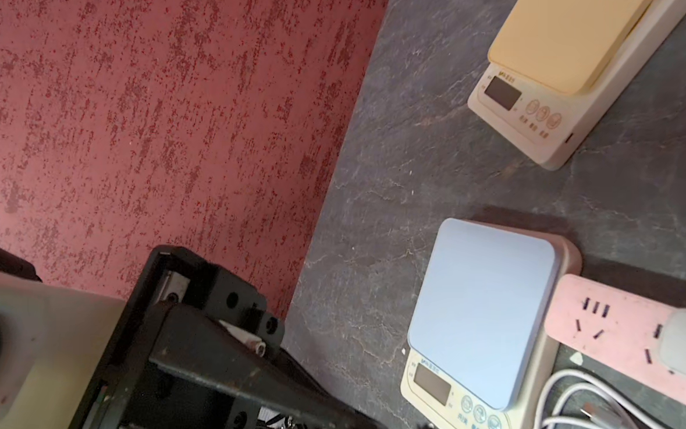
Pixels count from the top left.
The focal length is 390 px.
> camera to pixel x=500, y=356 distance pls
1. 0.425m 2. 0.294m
2
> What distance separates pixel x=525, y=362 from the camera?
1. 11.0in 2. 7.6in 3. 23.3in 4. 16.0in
1
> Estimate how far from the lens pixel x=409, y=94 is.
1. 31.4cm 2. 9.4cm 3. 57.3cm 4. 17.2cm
3
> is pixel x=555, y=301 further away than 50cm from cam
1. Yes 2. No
2
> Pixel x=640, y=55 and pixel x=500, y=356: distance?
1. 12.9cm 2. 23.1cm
2
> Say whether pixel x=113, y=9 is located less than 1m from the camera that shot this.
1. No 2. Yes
2
